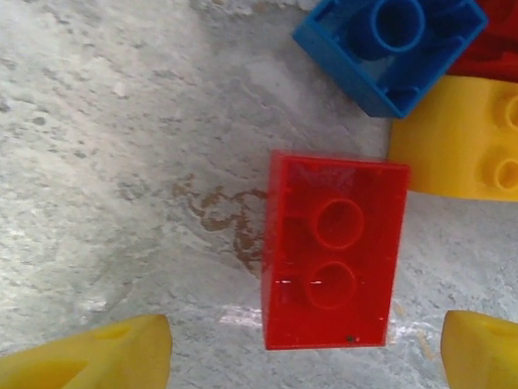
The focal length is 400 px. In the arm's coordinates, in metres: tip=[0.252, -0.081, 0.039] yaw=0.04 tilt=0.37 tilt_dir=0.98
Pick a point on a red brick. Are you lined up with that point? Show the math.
Red brick: at (334, 251)
Spot straight below the gripper: (298, 322)
Gap right in the picture ≈ 0.011 m
Gap up in the picture ≈ 0.018 m
Picture right, in the arm's axes = (cos(yaw), sin(yaw)) = (cos(0.04), sin(0.04)) = (0.999, 0.040)
Picture up, in the arm's axes = (-sin(yaw), cos(yaw)) = (-0.040, 0.999)
Move = gap right · picture right + gap up · picture up = 0.011 · (0.999, 0.040) + 0.018 · (-0.040, 0.999) = (0.010, 0.018) m
Target = tip + move = (0.252, -0.081) + (0.010, 0.018) = (0.262, -0.063) m
Length of the move = √(0.010² + 0.018²) = 0.021 m
Lined up (within 0.02 m)? 0.021 ≥ 0.02, so no
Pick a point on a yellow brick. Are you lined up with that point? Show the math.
Yellow brick: at (500, 145)
Spot straight below the gripper: (298, 322)
Gap right in the picture ≈ 0.055 m
Gap up in the picture ≈ 0.044 m
Picture right, in the arm's axes = (cos(yaw), sin(yaw)) = (cos(0.04), sin(0.04)) = (0.999, 0.040)
Picture up, in the arm's axes = (-sin(yaw), cos(yaw)) = (-0.040, 0.999)
Move = gap right · picture right + gap up · picture up = 0.055 · (0.999, 0.040) + 0.044 · (-0.040, 0.999) = (0.053, 0.046) m
Target = tip + move = (0.252, -0.081) + (0.053, 0.046) = (0.305, -0.035) m
Length of the move = √(0.053² + 0.046²) = 0.070 m
Lined up (within 0.02 m)? 0.070 ≥ 0.02, so no
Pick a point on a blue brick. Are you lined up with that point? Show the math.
Blue brick: at (392, 24)
Spot straight below the gripper: (298, 322)
Gap right in the picture ≈ 0.026 m
Gap up in the picture ≈ 0.073 m
Picture right, in the arm's axes = (cos(yaw), sin(yaw)) = (cos(0.04), sin(0.04)) = (0.999, 0.040)
Picture up, in the arm's axes = (-sin(yaw), cos(yaw)) = (-0.040, 0.999)
Move = gap right · picture right + gap up · picture up = 0.026 · (0.999, 0.040) + 0.073 · (-0.040, 0.999) = (0.023, 0.074) m
Target = tip + move = (0.252, -0.081) + (0.023, 0.074) = (0.275, -0.007) m
Length of the move = √(0.023² + 0.074²) = 0.077 m
Lined up (within 0.02 m)? 0.077 ≥ 0.02, so no
